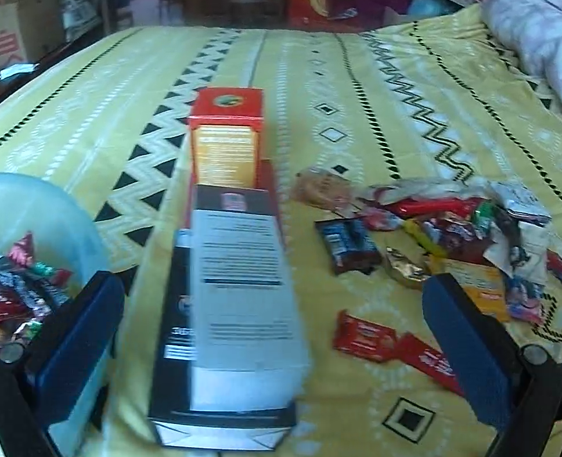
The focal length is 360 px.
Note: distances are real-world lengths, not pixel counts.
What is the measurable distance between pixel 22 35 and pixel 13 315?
4.939ft

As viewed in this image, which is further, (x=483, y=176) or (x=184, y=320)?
(x=483, y=176)

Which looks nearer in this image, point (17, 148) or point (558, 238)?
point (558, 238)

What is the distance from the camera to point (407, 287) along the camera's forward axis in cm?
38.5

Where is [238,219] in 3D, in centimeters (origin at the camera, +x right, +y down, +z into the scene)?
(-3.0, -0.6, 25.4)

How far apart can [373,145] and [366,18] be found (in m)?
1.179

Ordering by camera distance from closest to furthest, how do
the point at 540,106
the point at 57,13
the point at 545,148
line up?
the point at 545,148
the point at 540,106
the point at 57,13

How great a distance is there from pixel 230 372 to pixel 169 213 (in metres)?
0.312

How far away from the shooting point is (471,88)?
0.817 metres

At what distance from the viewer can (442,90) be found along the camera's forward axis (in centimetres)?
80.7

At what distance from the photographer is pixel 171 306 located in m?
0.260

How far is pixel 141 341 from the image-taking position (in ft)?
1.003

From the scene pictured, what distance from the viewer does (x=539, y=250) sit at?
0.371 m

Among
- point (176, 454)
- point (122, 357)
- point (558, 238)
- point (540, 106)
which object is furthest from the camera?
point (540, 106)

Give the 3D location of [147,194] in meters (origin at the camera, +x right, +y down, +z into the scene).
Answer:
(-0.183, -0.044, 0.464)

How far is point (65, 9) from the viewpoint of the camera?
1370 millimetres

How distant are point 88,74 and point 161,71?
8.17 inches

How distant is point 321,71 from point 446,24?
739mm

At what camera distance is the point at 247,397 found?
0.627 ft

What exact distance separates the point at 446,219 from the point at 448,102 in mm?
499

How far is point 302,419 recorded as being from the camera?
0.266 meters

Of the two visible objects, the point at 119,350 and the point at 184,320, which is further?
the point at 119,350

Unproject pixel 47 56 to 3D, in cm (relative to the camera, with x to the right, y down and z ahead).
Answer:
(-110.1, -77.0, 126.5)
